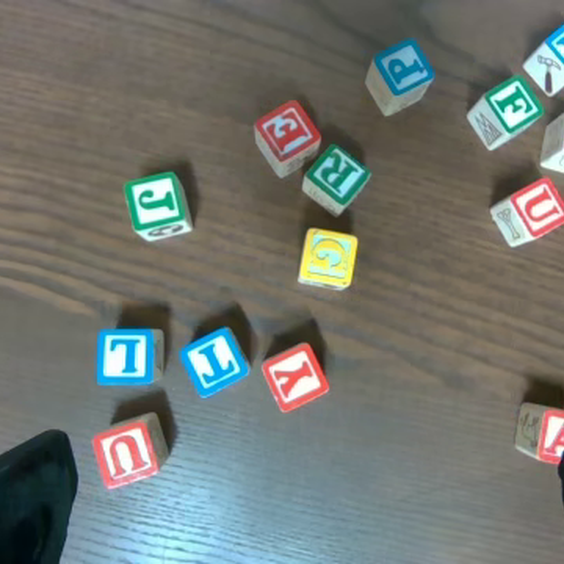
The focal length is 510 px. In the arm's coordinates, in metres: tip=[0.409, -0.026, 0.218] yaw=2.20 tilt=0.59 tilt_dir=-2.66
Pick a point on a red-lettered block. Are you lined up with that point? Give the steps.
Red-lettered block: pixel (295, 375)
Where the gripper would land: (276, 384)
Error right in the picture: about 0.010 m
Error up in the picture: about 0.005 m
Picture right, in the arm's axes = (cos(yaw), sin(yaw)) = (cos(2.20), sin(2.20)) = (-0.589, 0.808)
Picture up, in the arm's axes = (-sin(yaw), cos(yaw)) = (-0.808, -0.589)
Move = error right * picture right + error up * picture up = 0.010 * (-0.589, 0.808) + 0.005 * (-0.808, -0.589) = (-0.010, 0.005) m
New position = tip + move = (0.409, -0.026) + (-0.010, 0.005) = (0.399, -0.021) m
Distance to move = sqrt((-0.010)^2 + 0.005^2) = 0.011 m
Lined up (within 0.02 m)? 0.011 < 0.02, so yes
